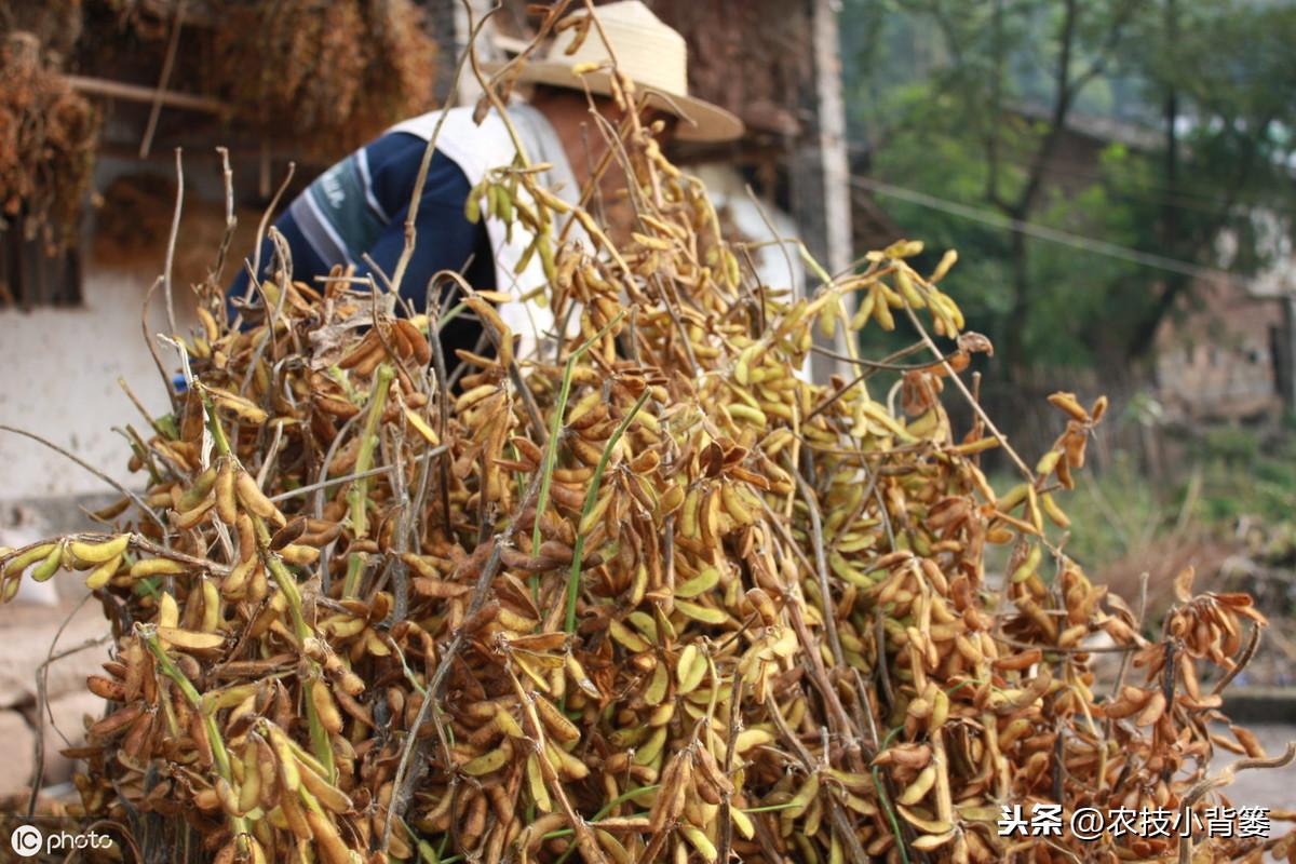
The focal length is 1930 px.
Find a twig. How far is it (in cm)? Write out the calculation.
Location: (445, 673)
Edge pixels: (382, 846), (538, 473)
Span in the image = √((538 - 382)² + (846 - 473)²) = 404 px
Real span ≈ 37.5 cm
Distance from the camera = focal length · real span / span in the image = 1930 · 37.5 / 404 = 179.1 cm
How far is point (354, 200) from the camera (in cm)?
266.7
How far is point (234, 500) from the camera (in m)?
1.694
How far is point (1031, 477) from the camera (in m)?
2.051
